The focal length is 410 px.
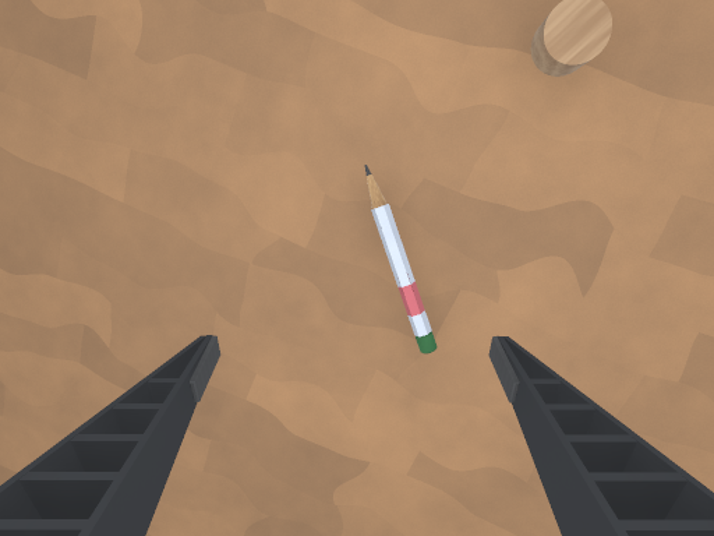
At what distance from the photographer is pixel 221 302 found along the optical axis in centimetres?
26.3

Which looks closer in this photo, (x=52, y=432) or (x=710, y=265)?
(x=710, y=265)

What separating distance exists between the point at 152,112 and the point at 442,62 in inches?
6.72

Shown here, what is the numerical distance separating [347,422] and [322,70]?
0.707 feet

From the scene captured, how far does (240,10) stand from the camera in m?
0.22

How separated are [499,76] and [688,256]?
138 mm

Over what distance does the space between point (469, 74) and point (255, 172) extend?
0.427ft

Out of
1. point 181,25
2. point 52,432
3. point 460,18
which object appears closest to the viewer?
point 460,18

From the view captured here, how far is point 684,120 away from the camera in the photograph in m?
0.20

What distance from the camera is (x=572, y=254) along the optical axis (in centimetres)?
22.4

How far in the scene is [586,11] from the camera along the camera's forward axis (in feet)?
0.59

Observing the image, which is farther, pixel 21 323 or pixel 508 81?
pixel 21 323

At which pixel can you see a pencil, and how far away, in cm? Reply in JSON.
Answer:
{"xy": [400, 267], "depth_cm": 23.0}

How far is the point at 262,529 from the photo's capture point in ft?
0.98

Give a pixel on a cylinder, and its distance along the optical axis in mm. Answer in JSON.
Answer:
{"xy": [571, 36], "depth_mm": 184}

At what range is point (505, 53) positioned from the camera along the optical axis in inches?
8.21

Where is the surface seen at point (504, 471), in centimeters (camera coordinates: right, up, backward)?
(9.4, -12.9, -25.9)

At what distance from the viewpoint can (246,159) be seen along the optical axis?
24.1cm

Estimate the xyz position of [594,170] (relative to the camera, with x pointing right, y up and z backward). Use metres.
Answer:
(0.125, 0.051, -0.214)
